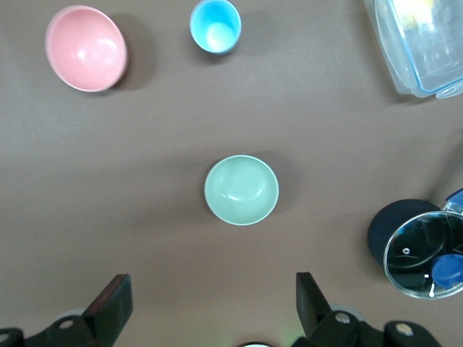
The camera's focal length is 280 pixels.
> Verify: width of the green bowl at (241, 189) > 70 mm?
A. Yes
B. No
A
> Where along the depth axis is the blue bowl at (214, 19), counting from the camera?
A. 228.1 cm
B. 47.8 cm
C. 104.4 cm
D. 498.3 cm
B
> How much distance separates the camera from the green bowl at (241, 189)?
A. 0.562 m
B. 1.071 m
A
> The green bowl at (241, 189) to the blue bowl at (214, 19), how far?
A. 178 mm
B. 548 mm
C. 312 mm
C
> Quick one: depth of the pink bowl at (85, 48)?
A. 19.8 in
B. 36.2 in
A
